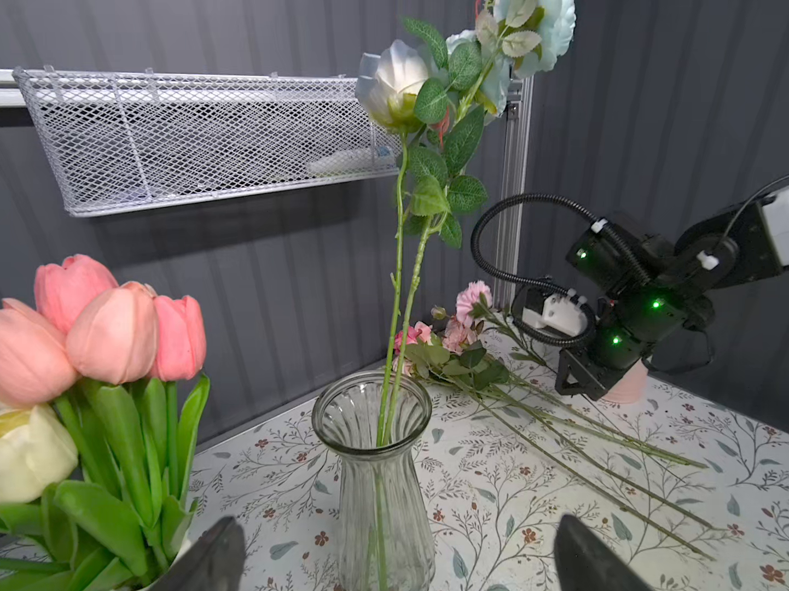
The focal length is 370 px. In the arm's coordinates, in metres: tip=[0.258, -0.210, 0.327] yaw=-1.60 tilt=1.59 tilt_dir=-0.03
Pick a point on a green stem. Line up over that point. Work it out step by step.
Green stem: pixel (13, 565)
Going straight down, the gripper lands: below the picture
Offset right in the picture: about -0.185 m
Offset up in the picture: about 0.045 m
Picture right, in the arm's axes = (cos(yaw), sin(yaw)) = (cos(-1.60), sin(-1.60)) = (-0.029, -1.000)
Picture up, in the arm's axes = (-sin(yaw), cos(yaw)) = (1.000, -0.029)
Move = offset right * picture right + offset up * picture up = -0.185 * (-0.029, -1.000) + 0.045 * (1.000, -0.029) = (0.050, 0.184) m
New position = tip + move = (0.258, -0.210) + (0.050, 0.184) = (0.308, -0.026) m
Length of the move = sqrt(0.050^2 + 0.184^2) = 0.191 m
Already lined up (within 0.02 m)? 0.191 >= 0.02, so no
